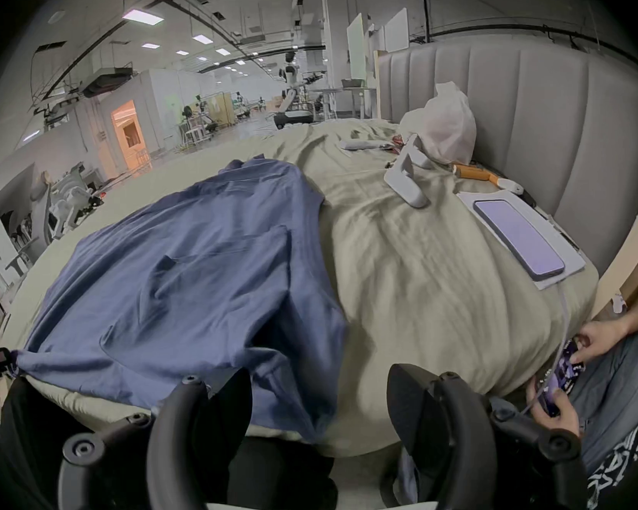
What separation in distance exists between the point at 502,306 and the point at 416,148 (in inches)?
16.28

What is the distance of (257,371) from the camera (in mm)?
126

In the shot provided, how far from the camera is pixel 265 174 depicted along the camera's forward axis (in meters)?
0.411

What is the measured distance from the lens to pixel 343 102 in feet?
13.783

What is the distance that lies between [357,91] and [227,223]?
13.200 ft

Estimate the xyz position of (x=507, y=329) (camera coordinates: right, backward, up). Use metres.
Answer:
(0.165, -0.136, -0.062)

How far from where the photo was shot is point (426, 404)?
0.066 m

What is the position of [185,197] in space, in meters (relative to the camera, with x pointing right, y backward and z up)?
(-0.278, -0.394, 0.125)

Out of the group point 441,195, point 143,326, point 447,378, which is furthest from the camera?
point 441,195

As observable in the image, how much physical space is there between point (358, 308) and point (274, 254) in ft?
0.327

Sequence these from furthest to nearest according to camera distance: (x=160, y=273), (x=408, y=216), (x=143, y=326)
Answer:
(x=408, y=216)
(x=160, y=273)
(x=143, y=326)

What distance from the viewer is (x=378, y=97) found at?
2.907ft

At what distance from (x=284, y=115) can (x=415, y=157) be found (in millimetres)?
3837

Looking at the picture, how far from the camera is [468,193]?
316 millimetres

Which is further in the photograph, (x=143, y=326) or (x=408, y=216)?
(x=408, y=216)

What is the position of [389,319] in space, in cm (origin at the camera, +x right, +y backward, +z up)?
(5.7, -16.6, -5.1)

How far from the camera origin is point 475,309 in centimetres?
15.9

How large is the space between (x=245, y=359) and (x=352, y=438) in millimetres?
93

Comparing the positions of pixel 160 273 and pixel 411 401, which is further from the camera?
pixel 160 273

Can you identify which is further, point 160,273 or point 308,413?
point 160,273

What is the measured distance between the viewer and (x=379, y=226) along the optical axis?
0.262 m

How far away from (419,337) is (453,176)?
0.380 metres

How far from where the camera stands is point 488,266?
7.45 inches
